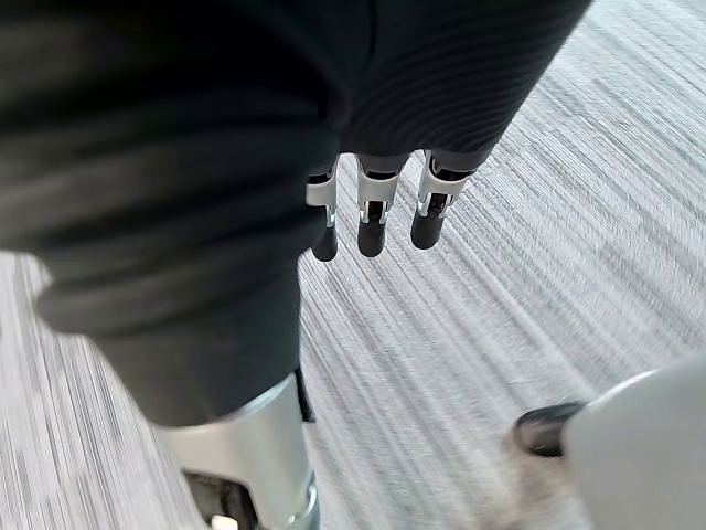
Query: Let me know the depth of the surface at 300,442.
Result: 3.2 in
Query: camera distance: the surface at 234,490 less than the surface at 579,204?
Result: yes
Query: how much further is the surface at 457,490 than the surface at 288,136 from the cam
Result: 17.7 in
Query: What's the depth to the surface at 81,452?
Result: 26.1 in
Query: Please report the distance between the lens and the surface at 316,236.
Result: 2.7 in
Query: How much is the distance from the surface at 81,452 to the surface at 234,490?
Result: 32.7 in
